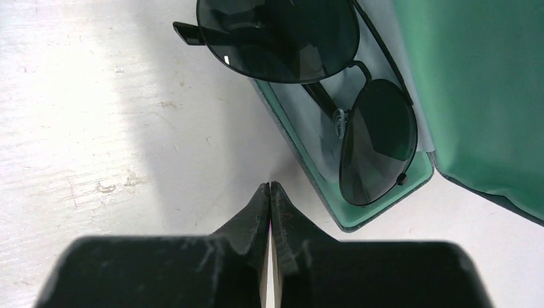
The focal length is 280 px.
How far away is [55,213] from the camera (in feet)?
0.447

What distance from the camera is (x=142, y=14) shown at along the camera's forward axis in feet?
0.386

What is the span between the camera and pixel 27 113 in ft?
0.393

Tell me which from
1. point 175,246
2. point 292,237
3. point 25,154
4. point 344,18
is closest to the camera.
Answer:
point 175,246

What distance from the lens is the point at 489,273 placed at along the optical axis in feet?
0.773

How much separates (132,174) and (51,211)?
42 mm

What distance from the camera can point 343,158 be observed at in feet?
0.421

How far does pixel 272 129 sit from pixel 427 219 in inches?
5.35

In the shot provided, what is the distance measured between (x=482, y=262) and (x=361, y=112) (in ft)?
0.676

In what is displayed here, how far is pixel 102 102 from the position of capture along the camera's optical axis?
12.5 centimetres

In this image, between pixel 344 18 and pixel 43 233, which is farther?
pixel 43 233

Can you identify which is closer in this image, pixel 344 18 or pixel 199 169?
pixel 344 18

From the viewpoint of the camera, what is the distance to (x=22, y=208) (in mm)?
132

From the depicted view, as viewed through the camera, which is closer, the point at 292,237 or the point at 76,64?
the point at 292,237

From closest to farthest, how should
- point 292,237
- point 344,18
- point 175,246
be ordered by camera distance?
1. point 175,246
2. point 292,237
3. point 344,18

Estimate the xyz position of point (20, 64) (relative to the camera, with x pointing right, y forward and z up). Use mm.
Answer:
(-102, 114, 38)

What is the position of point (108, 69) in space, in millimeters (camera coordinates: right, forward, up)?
(-71, 121, 38)

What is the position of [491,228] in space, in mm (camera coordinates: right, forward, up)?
(178, 217, -58)

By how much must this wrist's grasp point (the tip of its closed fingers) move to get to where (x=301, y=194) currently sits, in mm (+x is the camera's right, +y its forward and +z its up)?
(21, 16, -5)

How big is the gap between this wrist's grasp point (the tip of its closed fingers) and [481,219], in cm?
18.0

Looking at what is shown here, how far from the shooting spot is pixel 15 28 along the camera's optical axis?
0.110 meters

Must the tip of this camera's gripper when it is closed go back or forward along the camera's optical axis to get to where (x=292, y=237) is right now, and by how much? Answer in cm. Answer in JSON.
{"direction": "back", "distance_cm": 7.3}

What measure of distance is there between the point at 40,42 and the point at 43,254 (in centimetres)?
10.3

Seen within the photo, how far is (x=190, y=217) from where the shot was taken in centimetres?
15.4

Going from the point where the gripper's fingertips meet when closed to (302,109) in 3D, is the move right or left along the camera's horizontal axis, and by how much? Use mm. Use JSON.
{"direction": "right", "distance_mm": 18}

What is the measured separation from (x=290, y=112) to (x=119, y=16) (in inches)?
3.38

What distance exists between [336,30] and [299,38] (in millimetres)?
14
